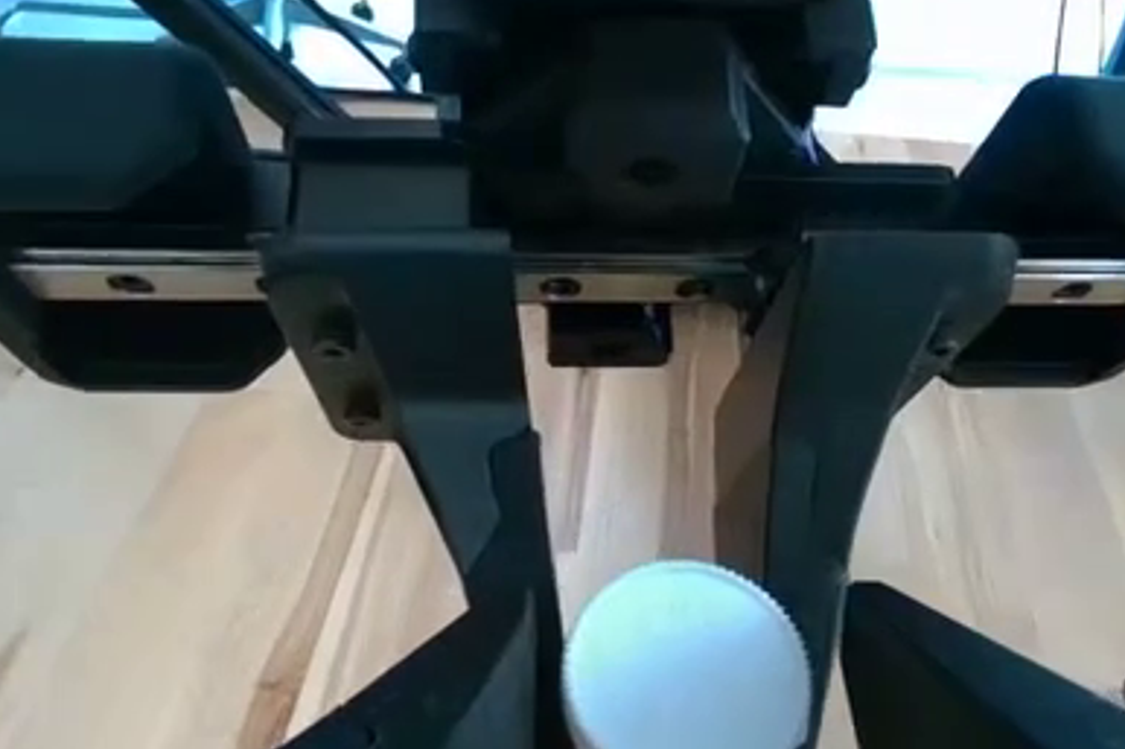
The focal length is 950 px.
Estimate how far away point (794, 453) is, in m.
0.123
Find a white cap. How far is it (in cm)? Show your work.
Pixel: (686, 651)
Edges: (563, 687), (808, 687)
Span in pixels = 808 - 563 = 245 px
Physical span ≈ 2.5 cm
Depth = focal length · physical span / span in pixels = 950 · 2.5 / 245 = 9.7 cm
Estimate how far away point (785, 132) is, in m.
0.134
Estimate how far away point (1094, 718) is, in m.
0.071
